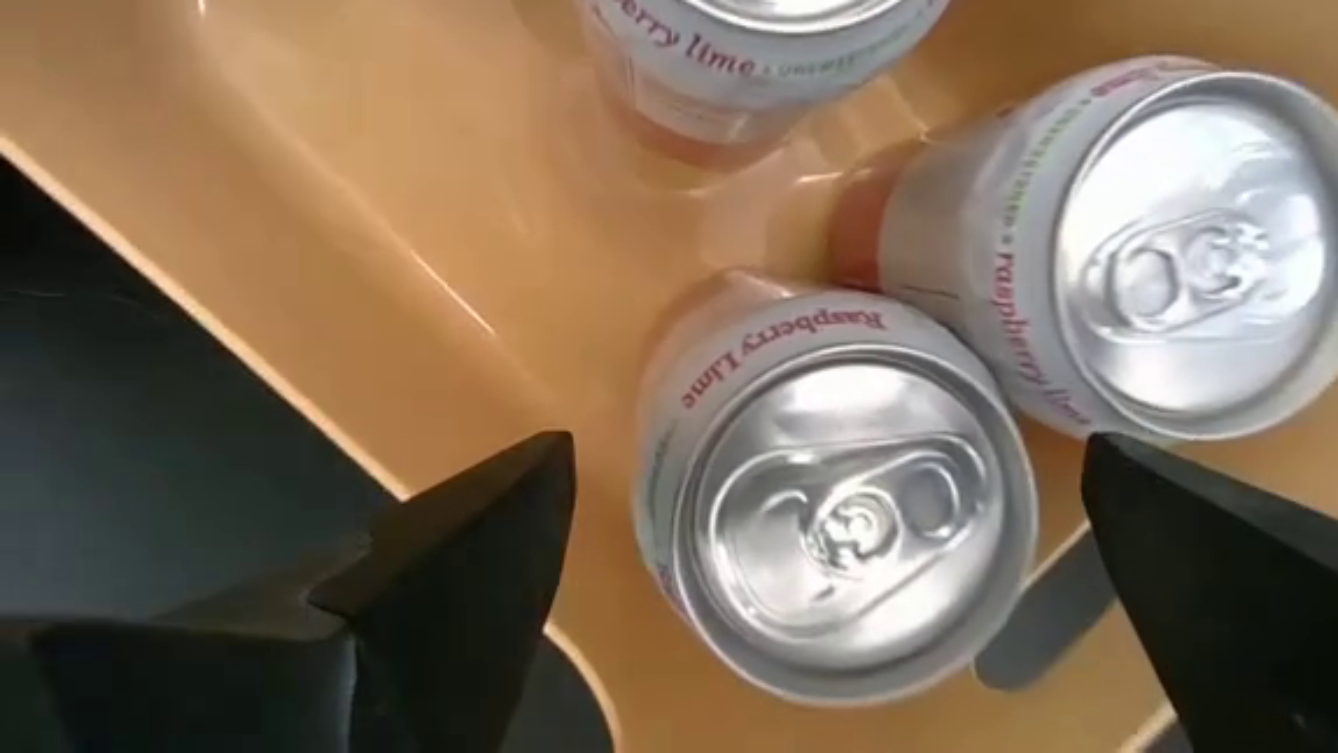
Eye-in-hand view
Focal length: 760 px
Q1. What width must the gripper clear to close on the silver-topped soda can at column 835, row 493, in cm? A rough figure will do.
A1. 6 centimeters

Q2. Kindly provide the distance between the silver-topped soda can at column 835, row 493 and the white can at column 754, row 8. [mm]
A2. 62 millimeters

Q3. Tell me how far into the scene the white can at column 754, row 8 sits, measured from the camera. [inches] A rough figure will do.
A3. 4 inches

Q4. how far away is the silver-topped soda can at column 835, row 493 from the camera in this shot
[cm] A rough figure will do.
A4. 10 centimeters

